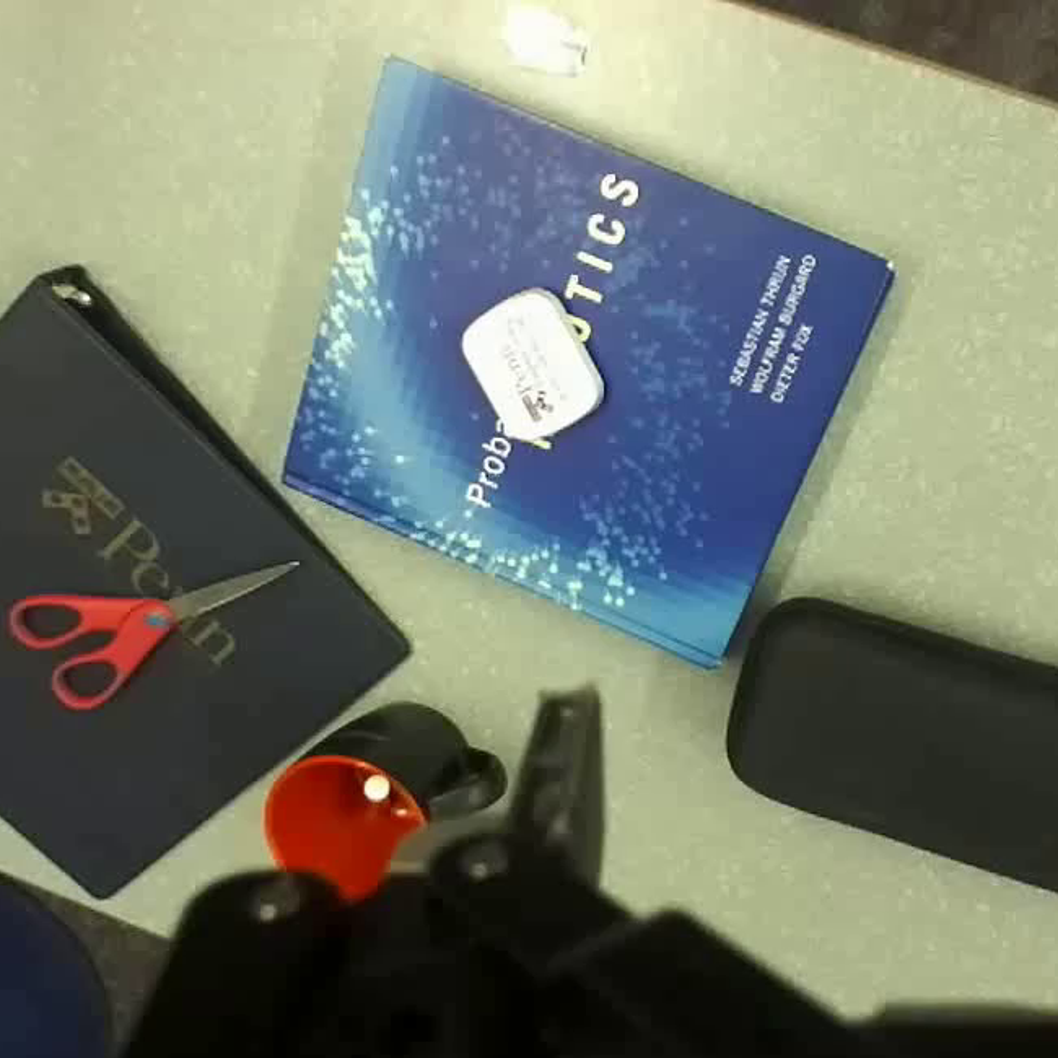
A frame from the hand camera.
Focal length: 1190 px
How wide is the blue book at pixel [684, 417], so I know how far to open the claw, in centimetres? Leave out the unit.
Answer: 23.6
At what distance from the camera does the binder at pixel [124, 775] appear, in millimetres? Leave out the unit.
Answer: 700
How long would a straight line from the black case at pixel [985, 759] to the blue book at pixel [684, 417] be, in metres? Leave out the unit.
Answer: 0.209
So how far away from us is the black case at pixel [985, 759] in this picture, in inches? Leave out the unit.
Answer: 21.6
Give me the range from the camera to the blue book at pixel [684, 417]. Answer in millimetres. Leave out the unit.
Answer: 540
